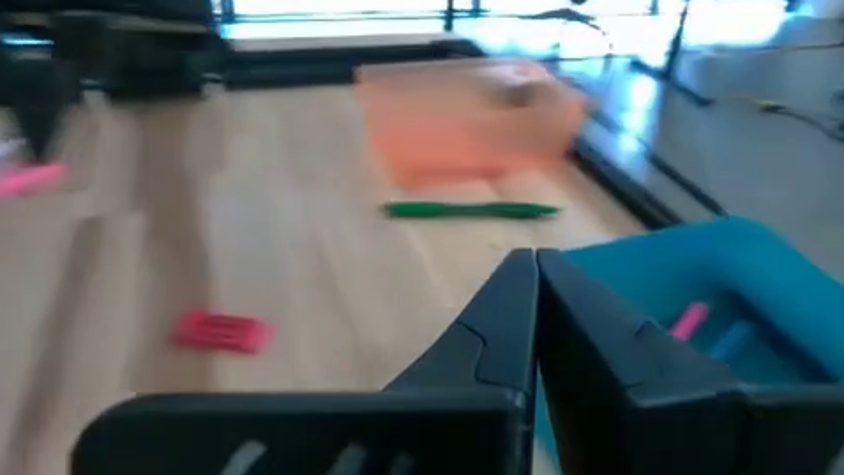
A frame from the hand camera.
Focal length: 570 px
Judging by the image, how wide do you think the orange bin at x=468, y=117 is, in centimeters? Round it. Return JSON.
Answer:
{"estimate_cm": 19}
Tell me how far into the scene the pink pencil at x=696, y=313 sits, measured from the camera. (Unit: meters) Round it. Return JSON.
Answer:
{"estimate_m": 0.37}
